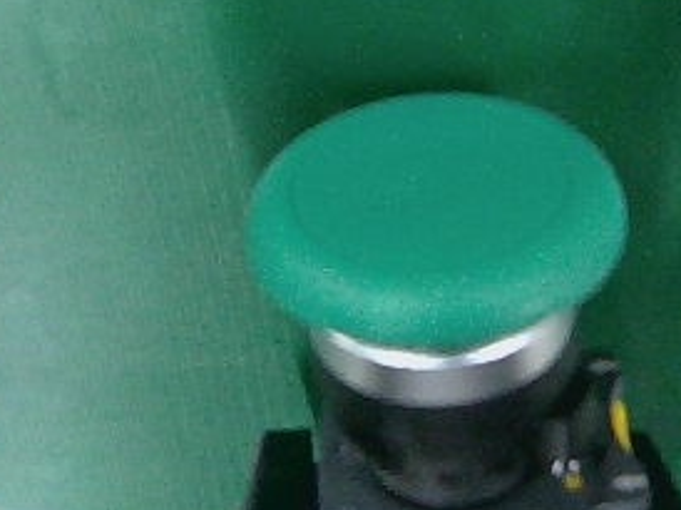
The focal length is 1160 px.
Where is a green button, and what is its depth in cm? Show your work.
Pixel: (431, 220)
Edges: (249, 222), (625, 222)
Size in pixels = 625 - 249 = 376 px
Physical size ≈ 4.0 cm
Depth = focal length · physical size / size in pixels = 1160 · 4.0 / 376 = 12.3 cm
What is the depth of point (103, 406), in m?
0.157
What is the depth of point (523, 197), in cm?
12.3
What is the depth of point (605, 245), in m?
0.121
